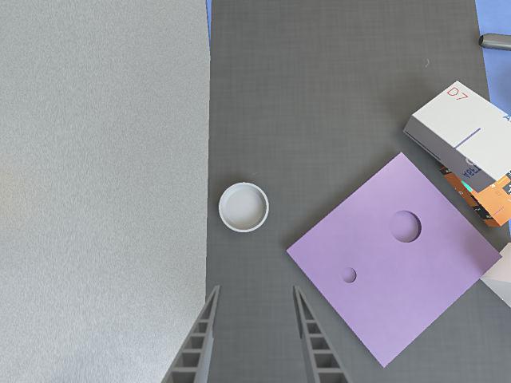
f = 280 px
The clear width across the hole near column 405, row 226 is 33mm.
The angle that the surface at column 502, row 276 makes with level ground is 89°.
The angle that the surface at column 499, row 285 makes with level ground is 90°.
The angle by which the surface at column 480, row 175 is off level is 90°.
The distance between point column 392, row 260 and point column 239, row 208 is 164mm.
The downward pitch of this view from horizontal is 81°.
